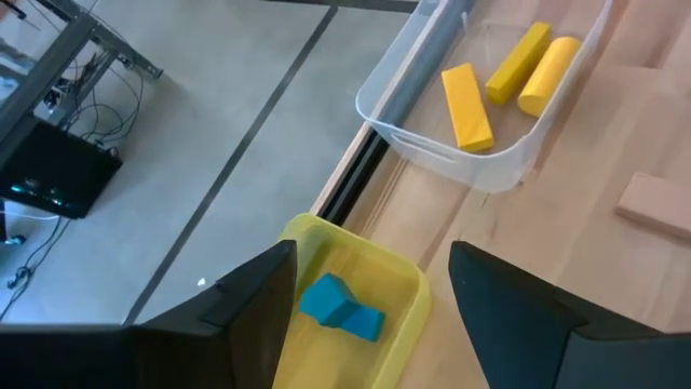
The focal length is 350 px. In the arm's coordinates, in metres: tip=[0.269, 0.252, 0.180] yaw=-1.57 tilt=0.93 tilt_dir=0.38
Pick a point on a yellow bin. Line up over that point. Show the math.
Yellow bin: at (329, 360)
Going straight down, the gripper lands at: (478, 330)
Error right in the picture ≈ -0.126 m
Error up in the picture ≈ -0.017 m
Picture right, in the arm's axes = (cos(yaw), sin(yaw)) = (cos(-1.57), sin(-1.57)) = (0.001, -1.000)
Picture up, in the arm's axes = (-sin(yaw), cos(yaw)) = (1.000, 0.001)
Move = error right * picture right + error up * picture up = -0.126 * (0.001, -1.000) + (-0.017) * (1.000, 0.001) = (-0.017, 0.126) m
New position = tip + move = (0.269, 0.252) + (-0.017, 0.126) = (0.252, 0.378) m
Length of the move = sqrt((-0.017)^2 + 0.126^2) = 0.127 m
Lined up before moving (within 0.02 m)? 0.127 >= 0.02, so no
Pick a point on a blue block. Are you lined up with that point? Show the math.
Blue block: at (329, 304)
Going straight down, the gripper lands at: (478, 330)
Error right in the picture ≈ -0.101 m
Error up in the picture ≈ 0.020 m
Picture right, in the arm's axes = (cos(yaw), sin(yaw)) = (cos(-1.57), sin(-1.57)) = (0.001, -1.000)
Picture up, in the arm's axes = (-sin(yaw), cos(yaw)) = (1.000, 0.001)
Move = error right * picture right + error up * picture up = -0.101 * (0.001, -1.000) + 0.020 * (1.000, 0.001) = (0.020, 0.101) m
New position = tip + move = (0.269, 0.252) + (0.020, 0.101) = (0.289, 0.353) m
Length of the move = sqrt(0.020^2 + 0.101^2) = 0.103 m
Lined up (within 0.02 m)? 0.103 >= 0.02, so no
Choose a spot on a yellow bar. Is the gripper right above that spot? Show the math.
Yellow bar: at (541, 86)
Going straight down, the gripper lands at: (478, 330)
Error right in the picture ≈ 0.084 m
Error up in the picture ≈ 0.174 m
Picture right, in the arm's axes = (cos(yaw), sin(yaw)) = (cos(-1.57), sin(-1.57)) = (0.001, -1.000)
Picture up, in the arm's axes = (-sin(yaw), cos(yaw)) = (1.000, 0.001)
Move = error right * picture right + error up * picture up = 0.084 * (0.001, -1.000) + 0.174 * (1.000, 0.001) = (0.174, -0.084) m
New position = tip + move = (0.269, 0.252) + (0.174, -0.084) = (0.443, 0.168) m
Length of the move = sqrt(0.174^2 + (-0.084)^2) = 0.193 m
Lined up (within 0.02 m)? 0.193 >= 0.02, so no
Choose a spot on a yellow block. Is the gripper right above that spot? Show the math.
Yellow block: at (519, 64)
Going straight down, the gripper lands at: (478, 330)
Error right in the picture ≈ 0.075 m
Error up in the picture ≈ 0.208 m
Picture right, in the arm's axes = (cos(yaw), sin(yaw)) = (cos(-1.57), sin(-1.57)) = (0.001, -1.000)
Picture up, in the arm's axes = (-sin(yaw), cos(yaw)) = (1.000, 0.001)
Move = error right * picture right + error up * picture up = 0.075 * (0.001, -1.000) + 0.208 * (1.000, 0.001) = (0.208, -0.075) m
New position = tip + move = (0.269, 0.252) + (0.208, -0.075) = (0.477, 0.177) m
Length of the move = sqrt(0.208^2 + (-0.075)^2) = 0.221 m
Lined up (within 0.02 m)? 0.221 >= 0.02, so no
